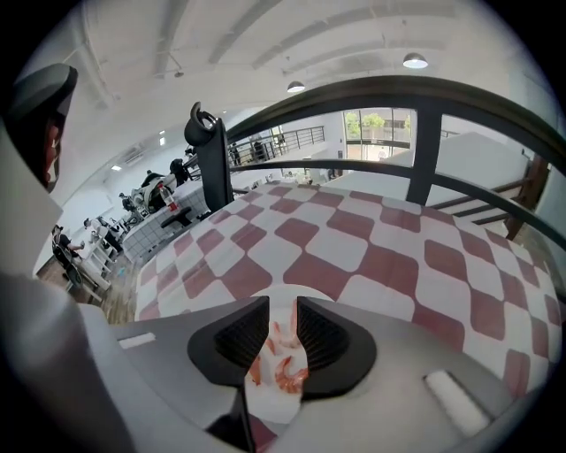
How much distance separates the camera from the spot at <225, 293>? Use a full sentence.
From where the picture was taken, the spot at <225, 293> is about 18.7 centimetres away.
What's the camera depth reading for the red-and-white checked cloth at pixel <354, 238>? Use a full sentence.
From where the picture was taken, the red-and-white checked cloth at pixel <354, 238> is about 20.8 centimetres away.
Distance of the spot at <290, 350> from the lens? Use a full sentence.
The distance from the camera to the spot at <290, 350> is 11.2 centimetres.
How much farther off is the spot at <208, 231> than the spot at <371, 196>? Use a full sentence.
The difference in camera distance, the spot at <208, 231> minus the spot at <371, 196>, is 6.1 centimetres.
